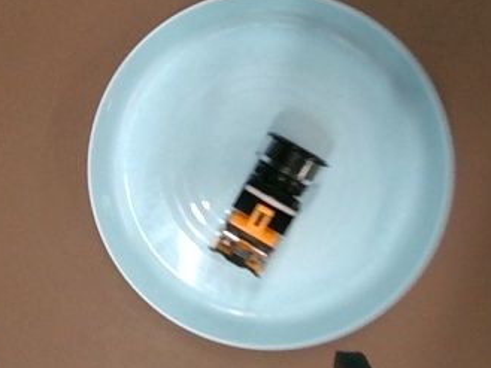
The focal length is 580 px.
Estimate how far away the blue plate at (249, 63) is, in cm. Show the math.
Physical size ≈ 18.8 cm
Opposite edges: (88, 169), (452, 169)
Size in the image = 452 - 88 = 364 px
Depth = focal length × physical size / size in the image = 580 × 18.8 / 364 = 30.0 cm
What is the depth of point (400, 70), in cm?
29.2
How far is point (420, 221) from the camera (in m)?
0.30
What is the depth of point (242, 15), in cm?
29.8
